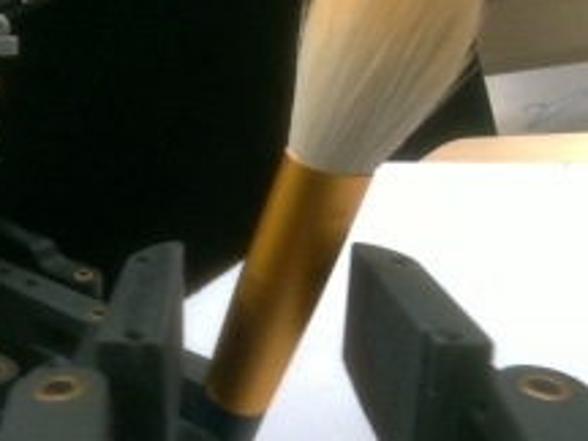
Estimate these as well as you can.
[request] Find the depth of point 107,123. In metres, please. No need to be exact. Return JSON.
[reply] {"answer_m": 1.22}
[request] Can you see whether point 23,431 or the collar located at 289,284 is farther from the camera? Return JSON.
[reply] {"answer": "collar located at 289,284"}
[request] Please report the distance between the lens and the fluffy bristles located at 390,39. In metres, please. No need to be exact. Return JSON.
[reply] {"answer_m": 0.08}
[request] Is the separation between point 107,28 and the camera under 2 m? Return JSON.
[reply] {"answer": true}
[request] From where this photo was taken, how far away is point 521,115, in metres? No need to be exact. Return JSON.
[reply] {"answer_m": 2.43}
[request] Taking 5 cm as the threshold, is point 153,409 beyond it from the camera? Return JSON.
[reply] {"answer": true}
